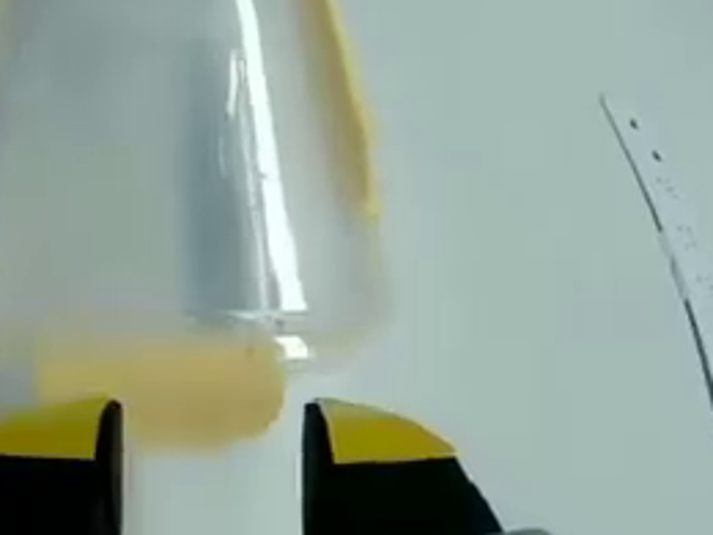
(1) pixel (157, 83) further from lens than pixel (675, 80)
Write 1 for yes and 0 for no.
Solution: 0
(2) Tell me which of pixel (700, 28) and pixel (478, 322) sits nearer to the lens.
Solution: The nearer one is pixel (478, 322).
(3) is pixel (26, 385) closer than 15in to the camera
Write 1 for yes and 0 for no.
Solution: 1
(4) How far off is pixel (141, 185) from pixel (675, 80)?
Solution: About 21.7in apart.
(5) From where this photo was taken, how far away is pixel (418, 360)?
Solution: Around 10.4in.
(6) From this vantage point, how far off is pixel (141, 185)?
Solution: Depth: 9.5in.
